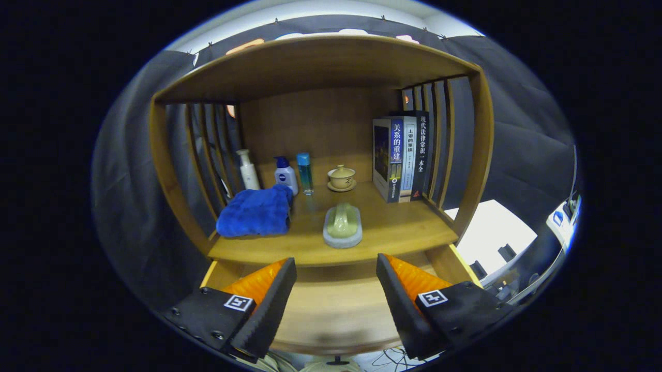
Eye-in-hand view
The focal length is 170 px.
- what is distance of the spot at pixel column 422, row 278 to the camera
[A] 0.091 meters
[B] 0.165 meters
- [A]
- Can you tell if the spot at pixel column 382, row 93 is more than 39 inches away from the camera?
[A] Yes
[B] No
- [B]
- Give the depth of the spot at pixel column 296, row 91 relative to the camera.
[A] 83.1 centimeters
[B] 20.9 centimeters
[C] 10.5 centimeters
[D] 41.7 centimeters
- [D]
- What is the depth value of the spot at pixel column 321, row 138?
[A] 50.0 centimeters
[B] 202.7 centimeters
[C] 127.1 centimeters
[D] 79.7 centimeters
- [A]
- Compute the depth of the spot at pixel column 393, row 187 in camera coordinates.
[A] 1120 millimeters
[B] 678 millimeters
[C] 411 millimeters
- [C]
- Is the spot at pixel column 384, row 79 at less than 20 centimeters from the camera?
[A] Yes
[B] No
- [B]
